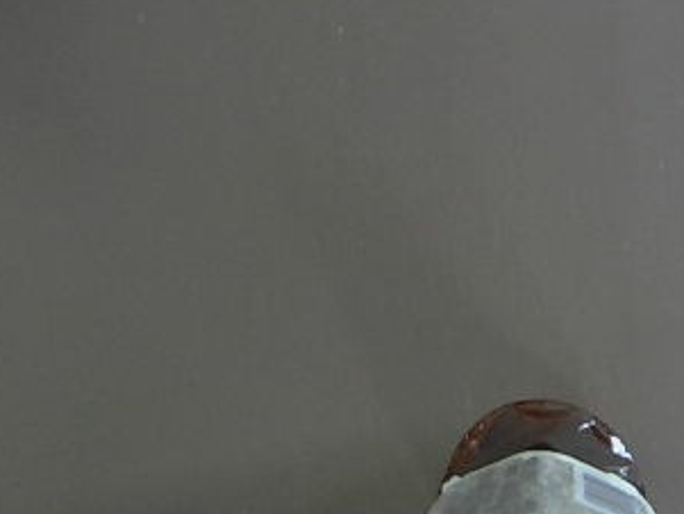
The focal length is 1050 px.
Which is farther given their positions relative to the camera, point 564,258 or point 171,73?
point 171,73

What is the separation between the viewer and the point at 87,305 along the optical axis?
40.3 centimetres

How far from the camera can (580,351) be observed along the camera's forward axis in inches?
14.42

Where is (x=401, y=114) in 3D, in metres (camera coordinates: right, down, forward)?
(0.021, -0.051, 0.379)

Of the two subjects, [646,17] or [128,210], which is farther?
[128,210]

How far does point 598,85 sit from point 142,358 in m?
0.193

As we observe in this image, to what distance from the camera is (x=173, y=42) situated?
0.396m

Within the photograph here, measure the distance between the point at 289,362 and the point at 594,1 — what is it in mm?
170

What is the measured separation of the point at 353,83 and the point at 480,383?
117 mm

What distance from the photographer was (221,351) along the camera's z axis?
393 millimetres

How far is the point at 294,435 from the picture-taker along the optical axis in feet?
1.270

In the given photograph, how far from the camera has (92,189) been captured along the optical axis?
0.403 meters

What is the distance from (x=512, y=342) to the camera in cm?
37.1

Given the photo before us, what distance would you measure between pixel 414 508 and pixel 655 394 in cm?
9.3

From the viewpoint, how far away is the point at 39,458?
407 millimetres

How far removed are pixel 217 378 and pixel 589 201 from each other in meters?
0.149

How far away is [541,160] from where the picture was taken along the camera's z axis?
36.8 cm

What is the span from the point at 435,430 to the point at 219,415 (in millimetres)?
78

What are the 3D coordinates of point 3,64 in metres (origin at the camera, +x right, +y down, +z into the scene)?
(-0.129, -0.074, 0.410)

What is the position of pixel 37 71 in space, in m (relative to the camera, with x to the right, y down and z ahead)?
(-0.115, -0.071, 0.407)

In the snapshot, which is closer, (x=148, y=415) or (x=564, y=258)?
(x=564, y=258)
